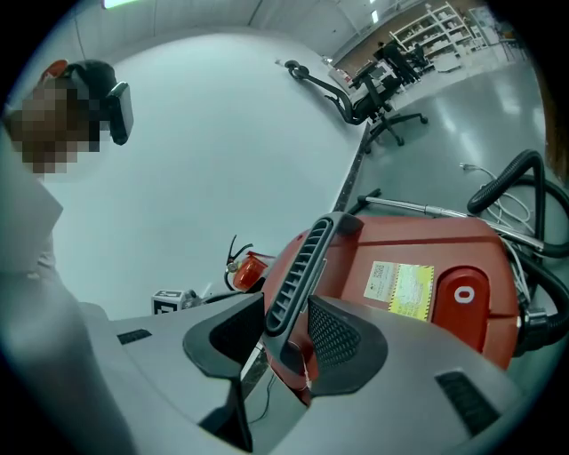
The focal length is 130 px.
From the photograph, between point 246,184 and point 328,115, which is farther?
point 328,115

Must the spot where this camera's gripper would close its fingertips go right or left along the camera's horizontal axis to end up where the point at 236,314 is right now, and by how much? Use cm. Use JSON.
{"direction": "left", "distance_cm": 2.4}

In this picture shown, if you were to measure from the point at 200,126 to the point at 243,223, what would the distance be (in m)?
0.523

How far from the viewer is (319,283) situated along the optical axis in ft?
0.409

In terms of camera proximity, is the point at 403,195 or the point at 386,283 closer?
the point at 386,283

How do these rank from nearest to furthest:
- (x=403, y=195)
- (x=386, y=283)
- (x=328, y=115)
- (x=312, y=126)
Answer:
(x=386, y=283), (x=403, y=195), (x=312, y=126), (x=328, y=115)

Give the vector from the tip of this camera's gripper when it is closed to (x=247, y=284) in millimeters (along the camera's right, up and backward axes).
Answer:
(-125, -142, -321)

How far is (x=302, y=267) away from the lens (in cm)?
10.6

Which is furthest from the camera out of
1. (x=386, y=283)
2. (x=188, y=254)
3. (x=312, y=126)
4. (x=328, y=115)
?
(x=328, y=115)

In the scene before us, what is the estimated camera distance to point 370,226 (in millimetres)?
118

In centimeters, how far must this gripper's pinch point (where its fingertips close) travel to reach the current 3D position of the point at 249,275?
35.7

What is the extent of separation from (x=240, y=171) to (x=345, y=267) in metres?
0.604

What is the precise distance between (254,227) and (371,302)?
1.781 feet

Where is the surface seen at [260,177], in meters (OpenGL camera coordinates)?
(-0.126, 0.246, -0.615)

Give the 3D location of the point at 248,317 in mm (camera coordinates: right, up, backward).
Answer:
(-26, -62, -80)

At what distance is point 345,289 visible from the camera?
100 mm

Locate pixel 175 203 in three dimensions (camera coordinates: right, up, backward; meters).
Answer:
(-0.429, 0.097, -0.427)

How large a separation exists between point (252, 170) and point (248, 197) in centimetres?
14.3

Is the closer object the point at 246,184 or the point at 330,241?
the point at 330,241

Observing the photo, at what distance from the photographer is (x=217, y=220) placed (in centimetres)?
50.4

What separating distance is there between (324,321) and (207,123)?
82.1 centimetres

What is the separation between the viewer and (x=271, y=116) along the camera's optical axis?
68.3cm

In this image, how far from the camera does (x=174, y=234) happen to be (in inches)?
16.41

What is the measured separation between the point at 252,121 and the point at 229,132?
16.5 centimetres

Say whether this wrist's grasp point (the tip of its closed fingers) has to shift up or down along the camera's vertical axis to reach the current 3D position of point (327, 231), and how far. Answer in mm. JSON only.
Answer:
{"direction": "up", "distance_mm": 50}

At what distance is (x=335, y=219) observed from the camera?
106 millimetres

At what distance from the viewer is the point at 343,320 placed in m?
0.065
